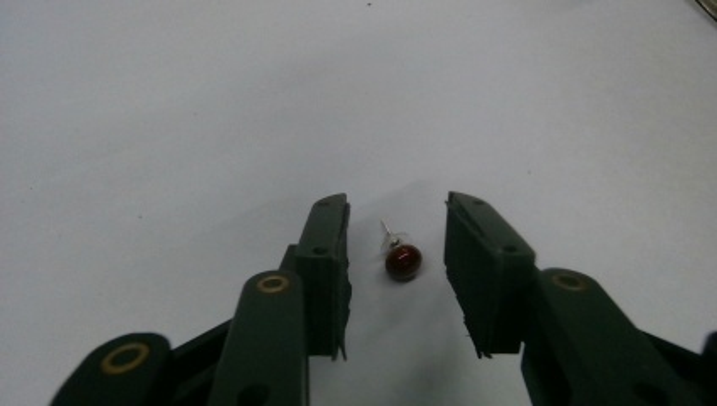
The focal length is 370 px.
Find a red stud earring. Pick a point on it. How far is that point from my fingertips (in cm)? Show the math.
Where the fingertips would meet: at (390, 227), depth ≈ 11.4 cm
Red stud earring: at (405, 257), depth ≈ 11.0 cm
Forward = object depth − fingertip depth = 11.0 − 11.4 = -0.4 cm
Right of the fingertips ≈ 0.4 cm
Down from the fingertips ≈ 0.9 cm
Total distance = √(forward² + right² + down²) = √((-0.4)² + 0.4² + 0.9²) = 1.1 cm
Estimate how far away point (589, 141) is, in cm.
13.9
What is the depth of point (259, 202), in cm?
12.4
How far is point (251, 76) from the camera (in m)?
0.14
